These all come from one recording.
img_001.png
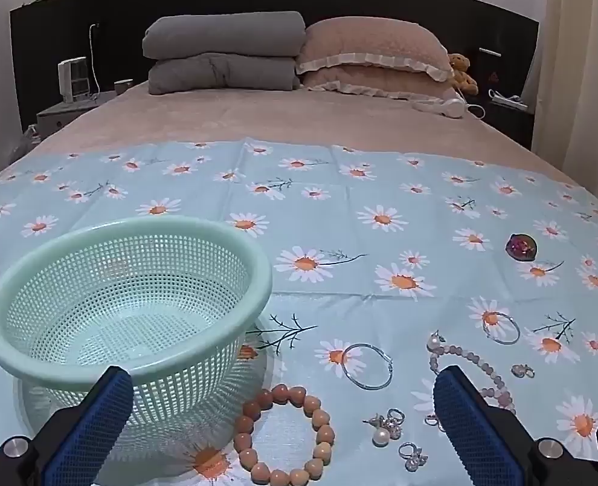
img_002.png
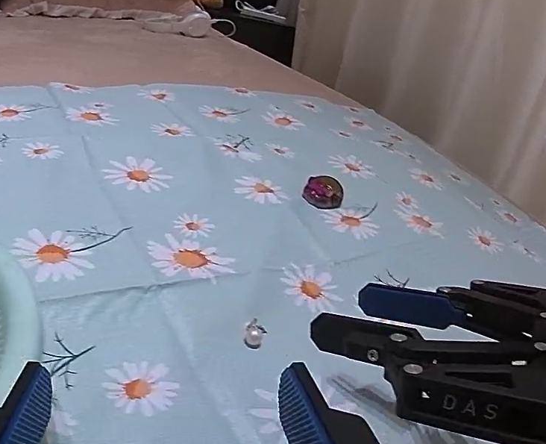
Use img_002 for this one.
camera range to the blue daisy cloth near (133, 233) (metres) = 0.35
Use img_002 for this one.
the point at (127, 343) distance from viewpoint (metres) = 0.26
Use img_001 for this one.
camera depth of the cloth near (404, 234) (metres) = 0.46
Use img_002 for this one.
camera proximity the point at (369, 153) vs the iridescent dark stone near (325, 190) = iridescent dark stone near (325, 190)
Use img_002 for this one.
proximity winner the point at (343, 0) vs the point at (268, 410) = point at (268, 410)
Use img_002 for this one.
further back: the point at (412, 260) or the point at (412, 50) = point at (412, 50)
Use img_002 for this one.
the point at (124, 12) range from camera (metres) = 1.32
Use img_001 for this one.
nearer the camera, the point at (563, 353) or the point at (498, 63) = point at (563, 353)
